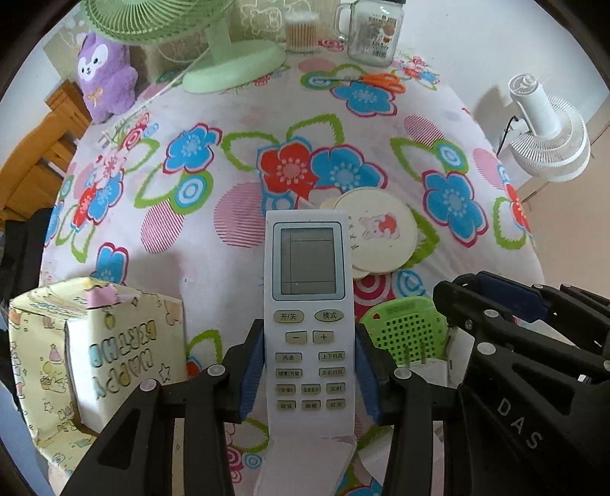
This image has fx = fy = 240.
In camera coordinates, the spot at (x=435, y=248) has a depth of 17.9 centimeters.
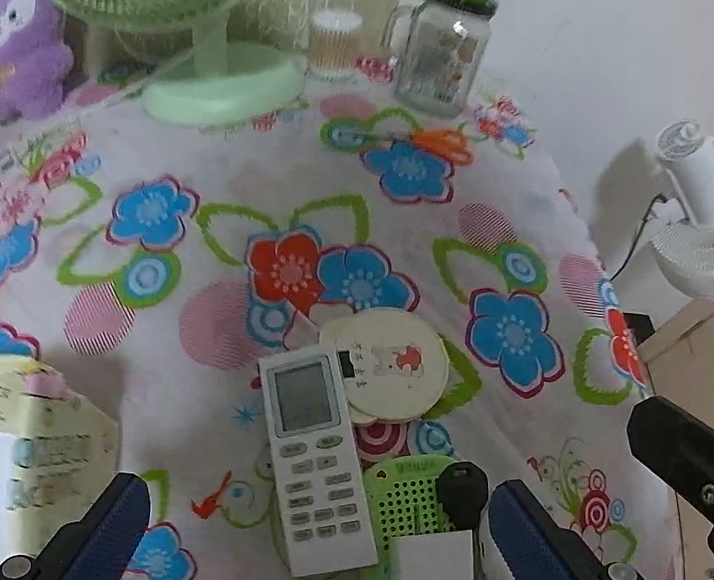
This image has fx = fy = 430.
In camera coordinates, the spot at (x=224, y=55) has a depth of 38.0 centimeters.
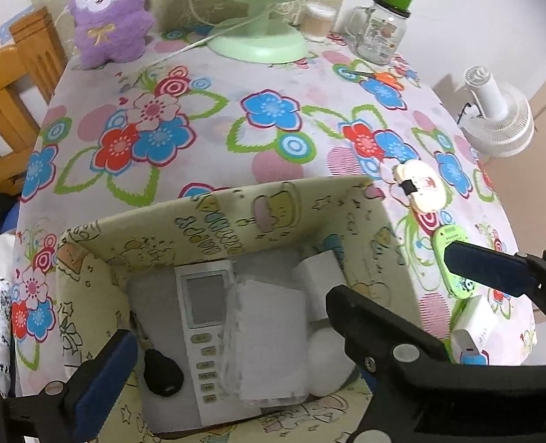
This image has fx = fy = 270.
In camera coordinates, the spot at (x=195, y=130) has a depth of 28.1 centimeters.
